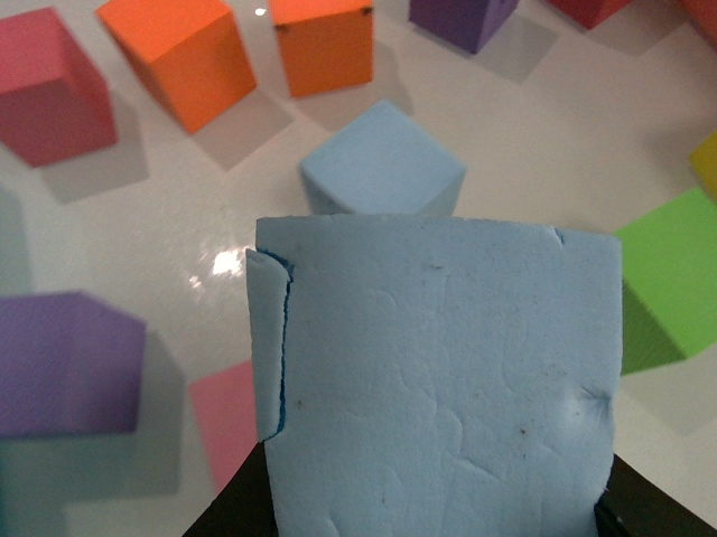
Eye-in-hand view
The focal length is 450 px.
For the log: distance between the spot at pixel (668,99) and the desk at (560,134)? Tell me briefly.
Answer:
Just about 84 mm.
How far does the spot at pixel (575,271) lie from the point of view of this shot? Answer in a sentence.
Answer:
That's 66 mm.
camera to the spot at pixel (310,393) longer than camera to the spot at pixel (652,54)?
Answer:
no
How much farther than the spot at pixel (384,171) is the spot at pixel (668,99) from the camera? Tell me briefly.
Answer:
93 mm behind.
